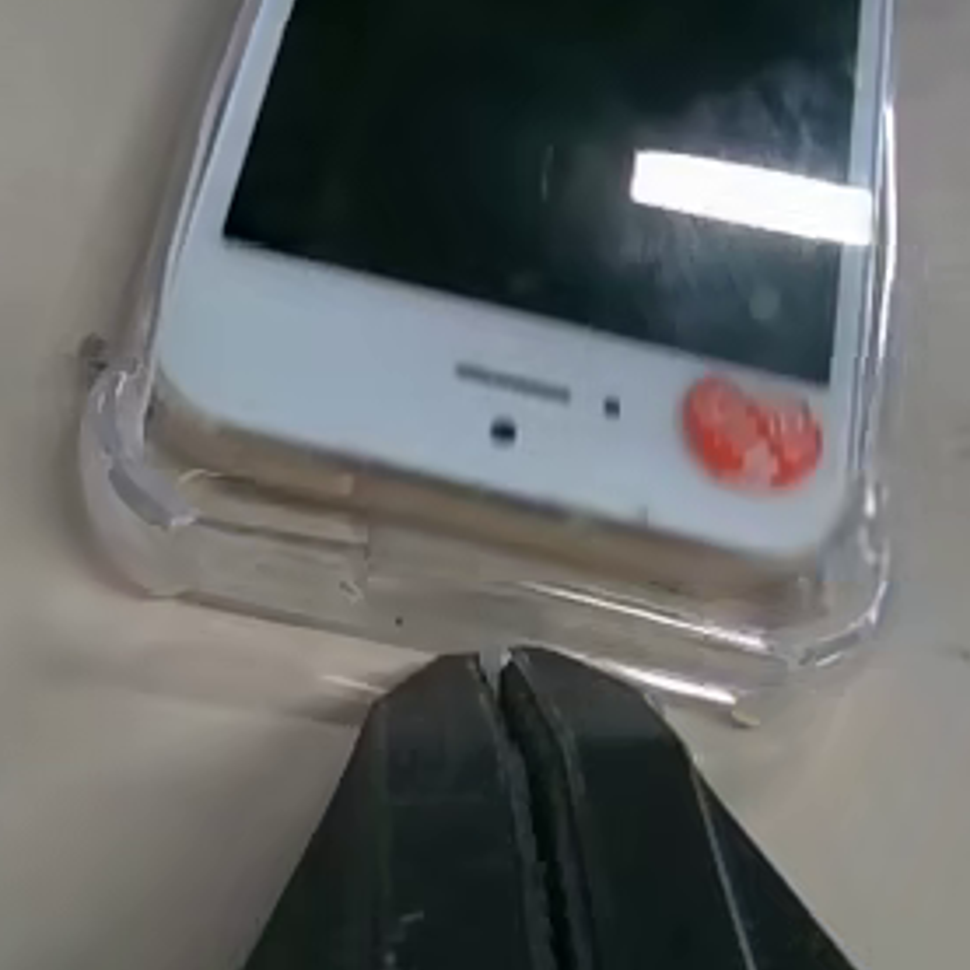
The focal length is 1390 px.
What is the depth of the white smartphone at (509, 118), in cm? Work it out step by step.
True span: about 5.6 cm
Endpoints: (232, 66), (883, 189)
Span in the image = sqrt((883 - 232)^2 + (189 - 66)^2) = 663 px
Distance from the camera = focal length * true span / span in the image = 1390 * 5.6 / 663 = 11.7 cm
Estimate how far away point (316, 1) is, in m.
0.115
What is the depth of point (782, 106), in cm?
11.8
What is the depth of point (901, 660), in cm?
10.8
